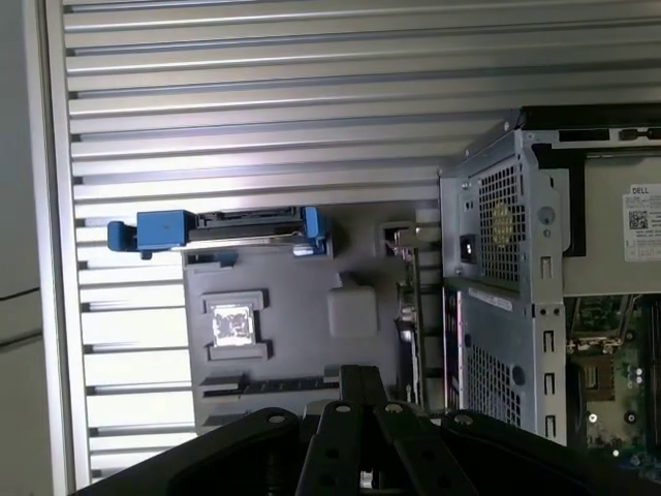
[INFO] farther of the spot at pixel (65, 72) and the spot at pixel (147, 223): spot at pixel (65, 72)
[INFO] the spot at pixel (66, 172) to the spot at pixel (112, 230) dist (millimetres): 220
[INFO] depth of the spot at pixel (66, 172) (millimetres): 378
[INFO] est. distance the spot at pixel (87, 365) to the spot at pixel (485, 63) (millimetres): 468
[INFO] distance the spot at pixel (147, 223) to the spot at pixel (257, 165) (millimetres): 174
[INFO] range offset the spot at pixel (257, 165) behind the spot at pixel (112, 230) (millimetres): 165
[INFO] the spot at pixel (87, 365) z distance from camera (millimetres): 381
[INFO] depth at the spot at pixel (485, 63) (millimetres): 376
